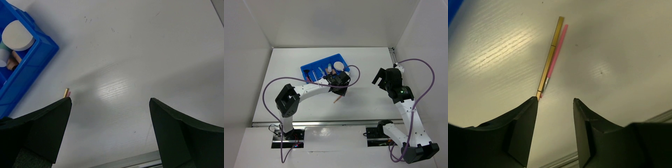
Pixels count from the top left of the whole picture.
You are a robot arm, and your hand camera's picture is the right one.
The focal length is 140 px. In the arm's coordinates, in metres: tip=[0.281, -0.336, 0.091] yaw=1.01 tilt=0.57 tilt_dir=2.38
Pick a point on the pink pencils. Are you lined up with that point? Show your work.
Pink pencils: pixel (556, 52)
Where the gripper would land: (550, 80)
Gap right in the picture: about 0.010 m
Gap up in the picture: about 0.044 m
Picture right, in the arm's axes = (cos(yaw), sin(yaw)) = (cos(1.01), sin(1.01)) = (0.532, 0.847)
Picture up, in the arm's axes = (-sin(yaw), cos(yaw)) = (-0.847, 0.532)
Move = gap right * picture right + gap up * picture up = 0.010 * (0.532, 0.847) + 0.044 * (-0.847, 0.532) = (-0.032, 0.032) m
Target = tip + move = (0.281, -0.336) + (-0.032, 0.032) = (0.249, -0.304) m
Distance to move = sqrt((-0.032)^2 + 0.032^2) = 0.045 m
Lined up (within 0.02 m)? 0.045 >= 0.02, so no
